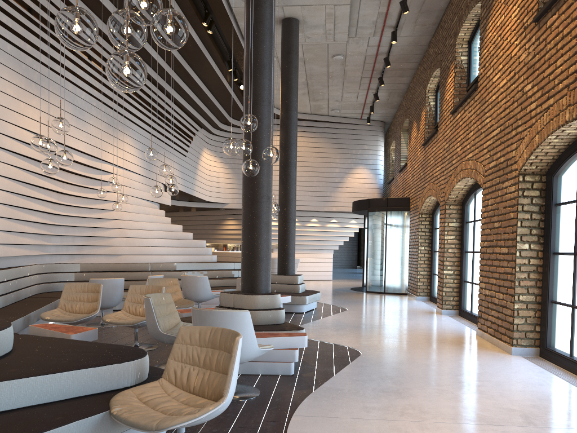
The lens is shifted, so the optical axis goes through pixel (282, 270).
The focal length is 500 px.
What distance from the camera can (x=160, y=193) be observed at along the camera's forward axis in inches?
264

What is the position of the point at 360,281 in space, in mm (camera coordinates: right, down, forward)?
(3115, 455, 19941)

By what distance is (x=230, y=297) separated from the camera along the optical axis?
601 cm

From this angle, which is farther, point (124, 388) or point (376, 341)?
point (376, 341)

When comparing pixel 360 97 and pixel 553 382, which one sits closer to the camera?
pixel 553 382

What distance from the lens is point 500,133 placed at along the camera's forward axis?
6.67 metres

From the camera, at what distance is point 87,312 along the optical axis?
6.49 m

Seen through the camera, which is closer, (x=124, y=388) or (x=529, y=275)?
(x=124, y=388)

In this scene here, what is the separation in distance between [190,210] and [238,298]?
14.0 metres

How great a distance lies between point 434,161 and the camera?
10928 millimetres

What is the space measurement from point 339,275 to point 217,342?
21.2 m

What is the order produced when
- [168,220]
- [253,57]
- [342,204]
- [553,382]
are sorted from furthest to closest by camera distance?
[342,204], [168,220], [253,57], [553,382]

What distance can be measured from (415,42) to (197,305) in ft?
26.0

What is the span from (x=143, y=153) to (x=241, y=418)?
9028 mm

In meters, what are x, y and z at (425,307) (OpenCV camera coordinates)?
(3.19, 0.83, 11.12)

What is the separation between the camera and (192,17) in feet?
33.3

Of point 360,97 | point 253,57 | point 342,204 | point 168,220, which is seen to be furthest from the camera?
point 342,204

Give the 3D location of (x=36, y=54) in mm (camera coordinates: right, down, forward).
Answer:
(-3568, -3131, 7211)

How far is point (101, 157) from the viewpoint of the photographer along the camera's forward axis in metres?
9.31

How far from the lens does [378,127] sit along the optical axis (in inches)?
737

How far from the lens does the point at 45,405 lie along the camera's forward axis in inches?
108

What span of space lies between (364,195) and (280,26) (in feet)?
29.6

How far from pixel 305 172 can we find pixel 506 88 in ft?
39.9
